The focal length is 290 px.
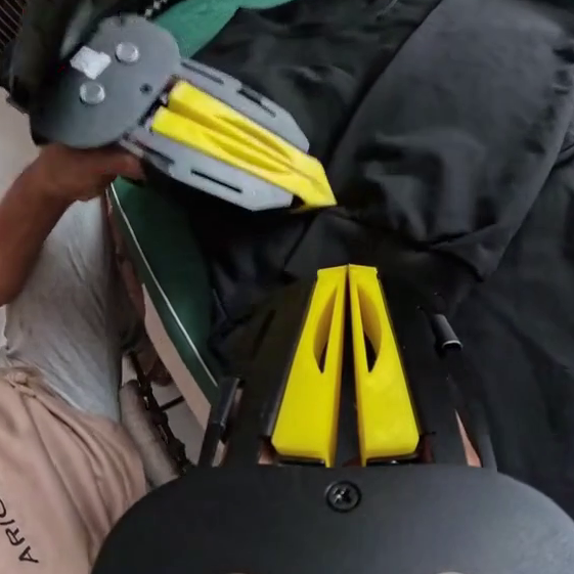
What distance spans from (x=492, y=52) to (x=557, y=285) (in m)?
0.248

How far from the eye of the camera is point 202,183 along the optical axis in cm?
14.5

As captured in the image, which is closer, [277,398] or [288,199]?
[277,398]

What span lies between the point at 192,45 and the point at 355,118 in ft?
1.002

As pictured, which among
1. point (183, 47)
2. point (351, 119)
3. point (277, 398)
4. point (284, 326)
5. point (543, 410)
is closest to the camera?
point (277, 398)

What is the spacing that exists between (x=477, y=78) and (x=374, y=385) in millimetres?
289

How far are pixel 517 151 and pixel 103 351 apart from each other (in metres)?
0.486

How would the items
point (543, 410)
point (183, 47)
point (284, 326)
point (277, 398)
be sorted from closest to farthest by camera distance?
point (277, 398), point (284, 326), point (543, 410), point (183, 47)

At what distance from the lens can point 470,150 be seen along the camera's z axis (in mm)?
168

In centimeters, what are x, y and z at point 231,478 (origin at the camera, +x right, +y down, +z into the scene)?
(-1.3, 3.8, 5.2)

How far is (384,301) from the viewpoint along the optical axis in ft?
0.312

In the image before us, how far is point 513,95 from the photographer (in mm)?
166

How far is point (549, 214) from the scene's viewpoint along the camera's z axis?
0.472 ft

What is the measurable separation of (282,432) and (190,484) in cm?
2.5

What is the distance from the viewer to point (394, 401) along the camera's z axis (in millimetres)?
65

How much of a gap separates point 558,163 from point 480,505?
249mm

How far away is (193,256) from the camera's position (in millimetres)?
232

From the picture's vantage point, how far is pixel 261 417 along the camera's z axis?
0.223 feet

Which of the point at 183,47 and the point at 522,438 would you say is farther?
the point at 183,47

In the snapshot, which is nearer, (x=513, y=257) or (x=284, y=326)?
(x=284, y=326)

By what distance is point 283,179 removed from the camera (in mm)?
162

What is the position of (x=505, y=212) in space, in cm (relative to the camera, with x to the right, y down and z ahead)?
(14.0, -4.9, 14.6)

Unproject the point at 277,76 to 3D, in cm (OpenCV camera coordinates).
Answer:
(-1.9, -20.2, 23.8)
